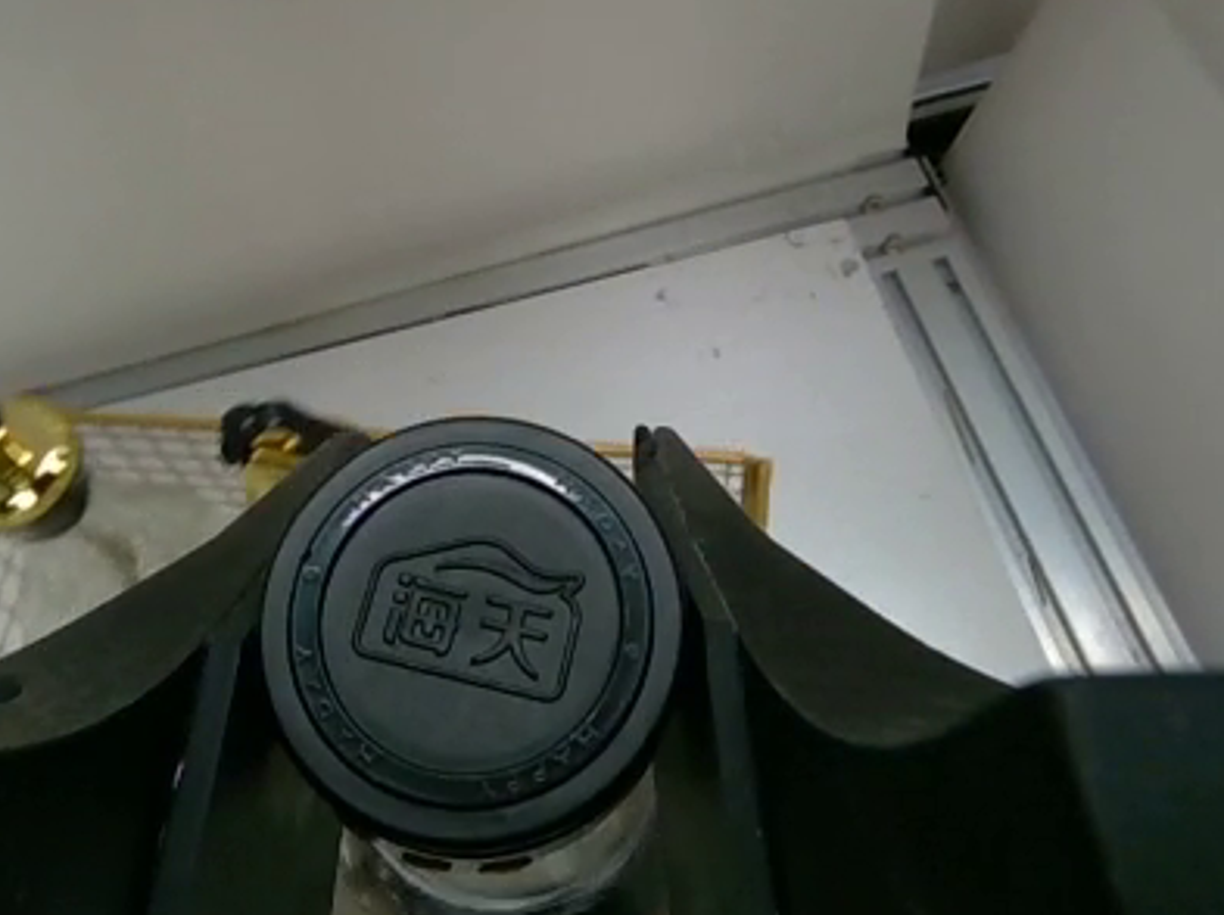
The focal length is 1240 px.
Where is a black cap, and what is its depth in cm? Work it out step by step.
Location: (471, 617)
Opposite edges: (428, 846), (512, 425)
Apparent size = √((512 − 428)² + (846 − 425)²) = 429 px
True size ≈ 3.5 cm
Depth = focal length × true size / apparent size = 1240 × 3.5 / 429 = 10.1 cm
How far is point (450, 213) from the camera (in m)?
0.649
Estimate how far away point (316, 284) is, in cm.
66.9
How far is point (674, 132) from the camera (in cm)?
64.5
